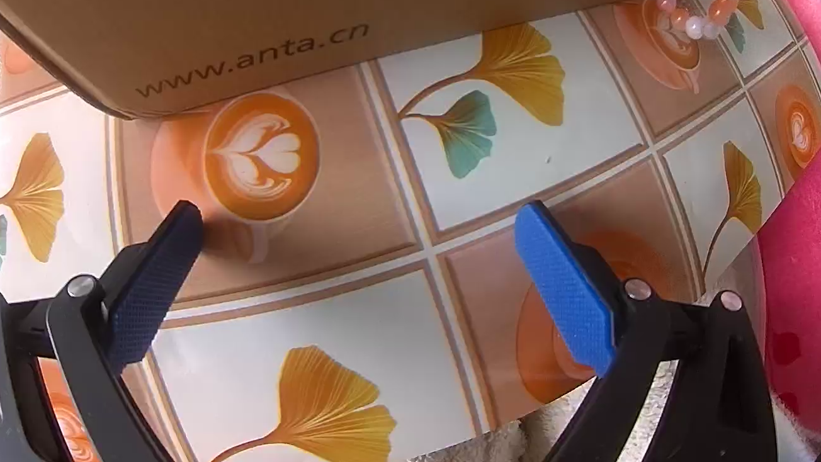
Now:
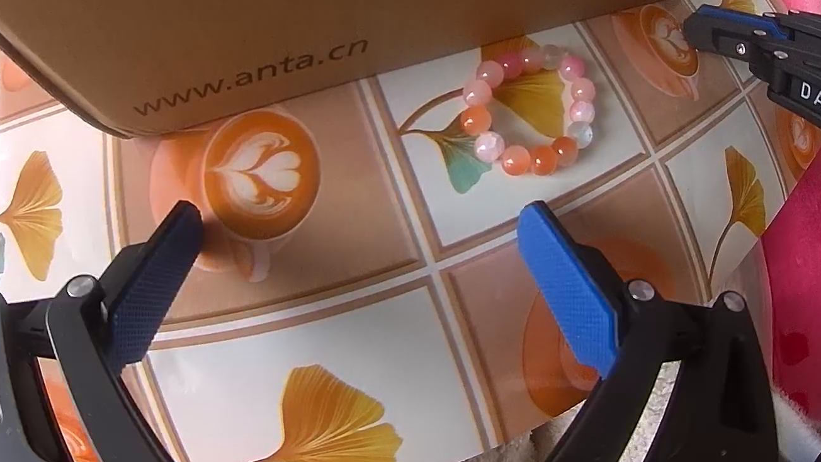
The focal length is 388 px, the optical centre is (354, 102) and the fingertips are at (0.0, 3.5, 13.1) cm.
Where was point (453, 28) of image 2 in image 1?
[455, 14]
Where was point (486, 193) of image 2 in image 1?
[484, 179]
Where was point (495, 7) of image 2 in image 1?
out of view
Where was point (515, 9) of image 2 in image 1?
out of view
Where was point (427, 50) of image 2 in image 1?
[428, 35]
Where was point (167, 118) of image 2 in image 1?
[169, 99]
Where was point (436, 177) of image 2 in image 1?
[435, 162]
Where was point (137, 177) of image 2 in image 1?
[138, 158]
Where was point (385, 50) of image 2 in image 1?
[386, 34]
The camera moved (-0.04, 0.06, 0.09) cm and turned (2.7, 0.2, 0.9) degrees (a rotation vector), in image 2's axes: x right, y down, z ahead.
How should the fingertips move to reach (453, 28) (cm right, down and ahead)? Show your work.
Same point in image 1: (455, 14)
Lens distortion: small
Without the rotation = (455, 14) rotated by (-2.7, -0.2, -0.9) degrees = (451, 32)
Shift in y = 32 - 28 = 4 px, too small to triangulate
Depth ~ 12.4 cm
Right of the camera ~ 3.3 cm
Down from the camera ~ -2.5 cm
From the fingertips = (right, down, depth) - fingertips = (3.3, -2.5, 12.4) - (0.0, 3.5, 13.1) = (3.3, -6.0, -0.7) cm
Is that point where the fingertips would close? no
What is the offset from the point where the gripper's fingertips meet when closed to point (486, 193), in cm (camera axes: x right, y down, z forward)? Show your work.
Same point in image 1: (484, 179)
Lens distortion: small
Without the rotation = (484, 179) rotated by (-2.7, -0.2, -0.9) degrees = (485, 196)
Shift in y = 196 - 193 = 3 px, too small to triangulate
Depth ~ 11.6 cm
Right of the camera ~ 4.2 cm
Down from the camera ~ 2.9 cm
From the fingertips = (right, down, depth) - fingertips = (4.2, 2.9, 11.6) - (0.0, 3.5, 13.1) = (4.2, -0.6, -1.5) cm
Is that point where the fingertips would close? maybe
